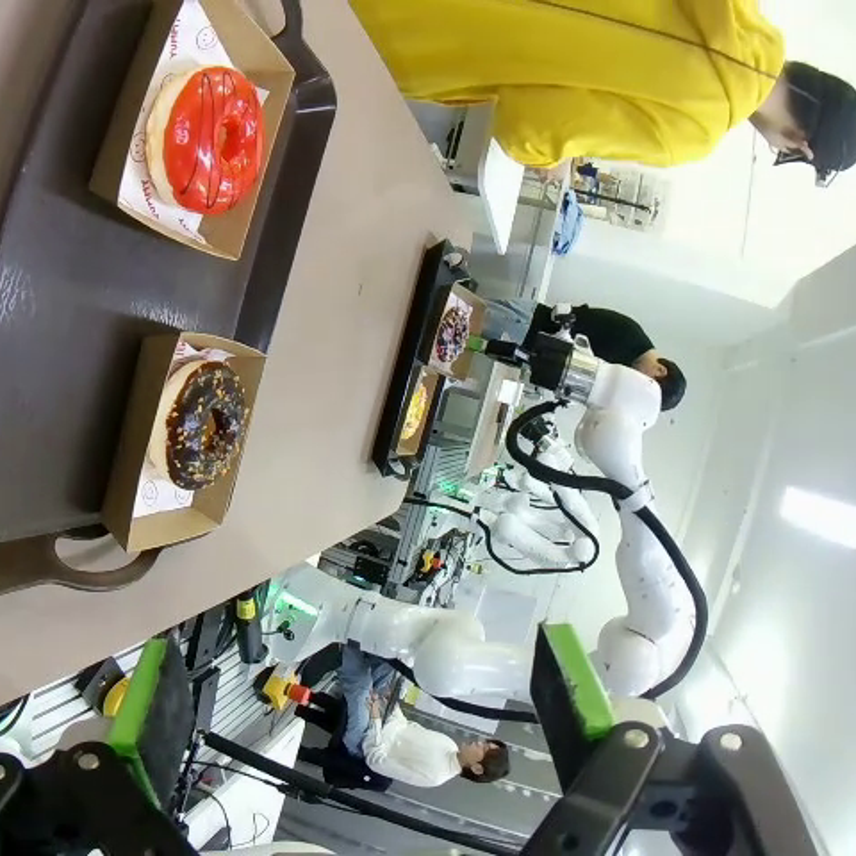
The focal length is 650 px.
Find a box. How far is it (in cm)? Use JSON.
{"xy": [182, 525], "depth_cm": 46.8}
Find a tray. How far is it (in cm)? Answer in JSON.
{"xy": [82, 280], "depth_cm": 33.3}
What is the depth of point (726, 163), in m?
3.861
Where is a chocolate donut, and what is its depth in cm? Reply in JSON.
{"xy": [202, 432], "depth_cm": 43.8}
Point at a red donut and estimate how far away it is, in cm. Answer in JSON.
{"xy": [205, 116], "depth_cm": 33.0}
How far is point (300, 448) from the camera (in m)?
0.713
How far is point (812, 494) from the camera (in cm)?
290.4
